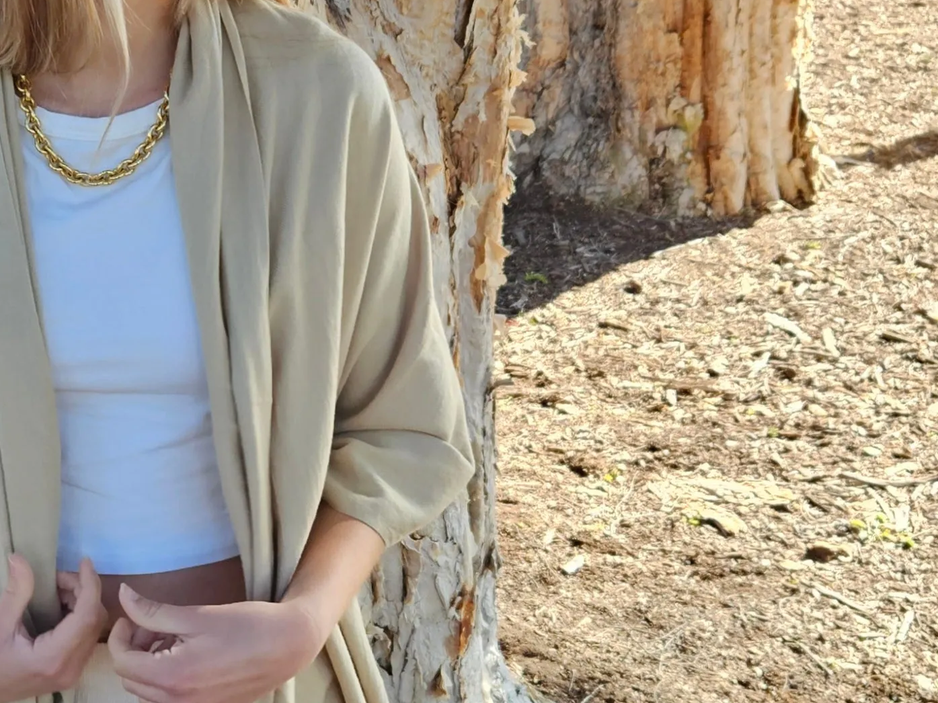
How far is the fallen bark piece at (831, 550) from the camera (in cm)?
378.9
